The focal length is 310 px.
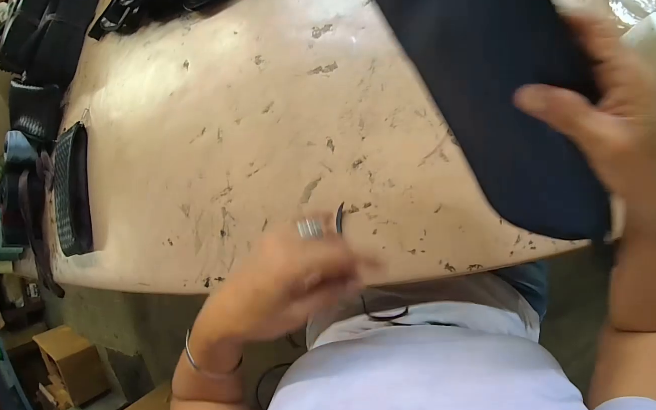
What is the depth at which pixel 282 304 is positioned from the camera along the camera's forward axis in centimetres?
17.8

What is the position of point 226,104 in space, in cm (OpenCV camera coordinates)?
(-11.4, -10.5, 30.9)

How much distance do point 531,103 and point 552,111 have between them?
11 millimetres

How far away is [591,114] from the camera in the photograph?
0.303 feet

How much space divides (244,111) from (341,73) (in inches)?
4.20

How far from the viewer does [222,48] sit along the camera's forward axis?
0.31 m

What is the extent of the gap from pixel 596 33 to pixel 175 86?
0.40m

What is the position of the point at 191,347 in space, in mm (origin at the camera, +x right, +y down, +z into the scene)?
(-120, 117, 220)

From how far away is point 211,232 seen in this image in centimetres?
31.3

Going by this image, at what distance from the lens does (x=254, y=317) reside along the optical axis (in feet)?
0.59

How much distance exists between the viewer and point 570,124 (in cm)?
10.0

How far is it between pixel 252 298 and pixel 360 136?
0.563ft

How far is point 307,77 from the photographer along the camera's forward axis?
0.29 m

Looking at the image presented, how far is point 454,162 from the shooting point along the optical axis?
0.26 m

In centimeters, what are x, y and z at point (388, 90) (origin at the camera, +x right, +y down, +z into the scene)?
(5.4, -10.6, 26.7)

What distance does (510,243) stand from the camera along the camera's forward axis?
24.2 cm
